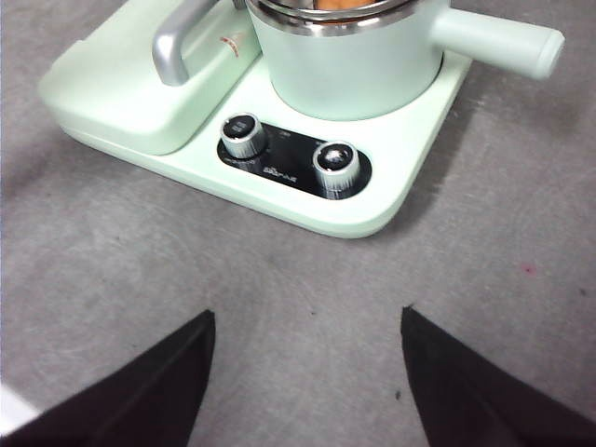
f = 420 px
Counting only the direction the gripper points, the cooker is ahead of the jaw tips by 7.5 in.
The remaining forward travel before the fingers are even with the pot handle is 7.8 in.
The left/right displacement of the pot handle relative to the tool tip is 5.0 in right.
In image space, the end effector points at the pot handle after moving up.
